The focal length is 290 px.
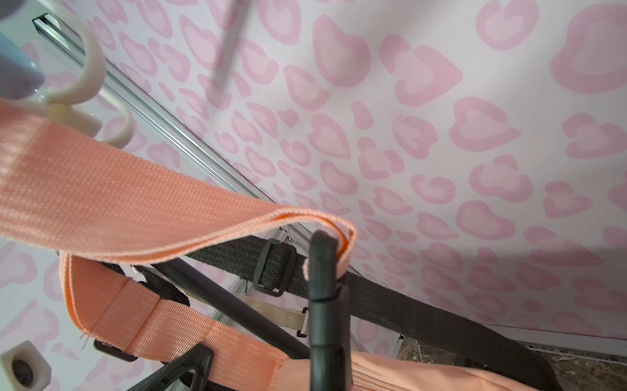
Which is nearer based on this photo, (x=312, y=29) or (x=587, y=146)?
(x=587, y=146)

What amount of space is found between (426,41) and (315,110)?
172mm

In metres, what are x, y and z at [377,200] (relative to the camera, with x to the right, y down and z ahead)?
(0.099, 0.008, 0.426)

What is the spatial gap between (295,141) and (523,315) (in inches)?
16.80

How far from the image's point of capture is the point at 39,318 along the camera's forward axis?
0.529 m

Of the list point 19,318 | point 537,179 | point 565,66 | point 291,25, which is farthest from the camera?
point 19,318

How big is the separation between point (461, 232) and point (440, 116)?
15.6 cm

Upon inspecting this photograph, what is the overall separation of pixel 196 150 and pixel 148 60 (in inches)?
6.57

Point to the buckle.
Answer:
(265,267)

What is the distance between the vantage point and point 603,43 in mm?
188

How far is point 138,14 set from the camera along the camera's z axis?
48.5 cm

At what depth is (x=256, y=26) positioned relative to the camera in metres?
0.380

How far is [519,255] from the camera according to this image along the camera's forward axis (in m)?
0.335

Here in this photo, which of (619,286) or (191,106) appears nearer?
(619,286)

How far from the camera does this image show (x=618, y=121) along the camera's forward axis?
206 millimetres

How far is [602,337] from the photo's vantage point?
0.332 m

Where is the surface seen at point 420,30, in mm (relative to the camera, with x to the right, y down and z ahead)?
(103, -146, 269)

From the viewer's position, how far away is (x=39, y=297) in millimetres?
536
